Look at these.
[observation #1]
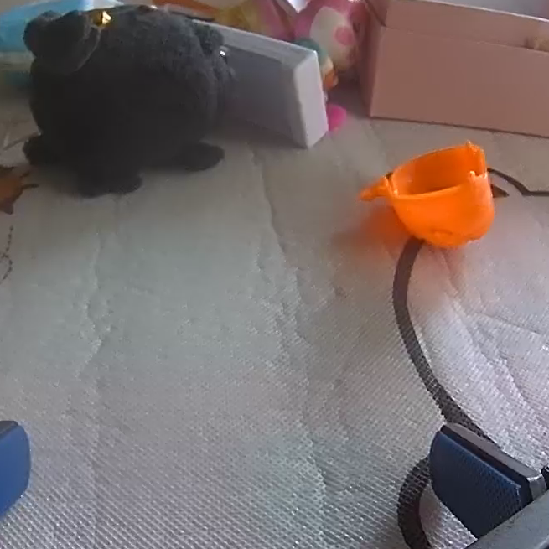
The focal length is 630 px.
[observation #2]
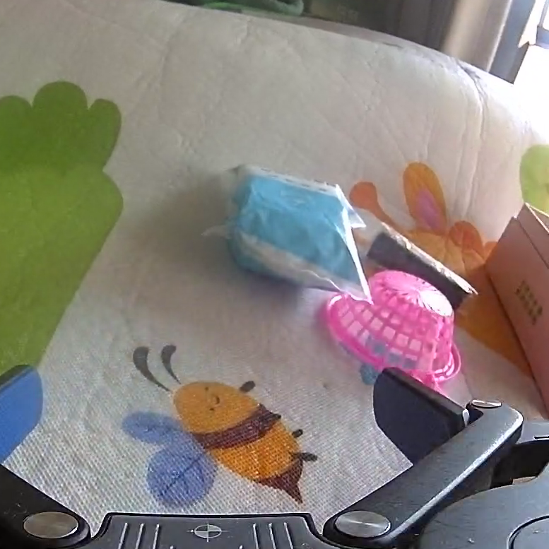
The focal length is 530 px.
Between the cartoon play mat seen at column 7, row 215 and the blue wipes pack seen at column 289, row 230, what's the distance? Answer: ~144 mm
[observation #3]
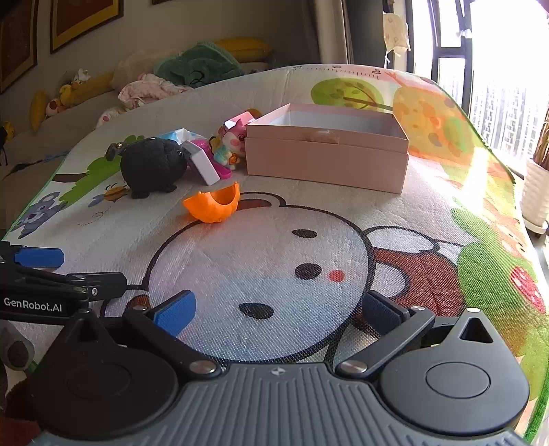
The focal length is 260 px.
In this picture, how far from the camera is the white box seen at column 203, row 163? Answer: It's 295 mm away.
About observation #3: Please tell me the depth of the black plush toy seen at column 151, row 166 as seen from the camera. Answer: It's roughly 280 mm from the lens.
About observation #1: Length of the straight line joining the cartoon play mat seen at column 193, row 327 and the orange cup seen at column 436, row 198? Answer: I'd say 100 mm.
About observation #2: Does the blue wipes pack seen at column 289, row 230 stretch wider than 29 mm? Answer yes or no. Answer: Yes
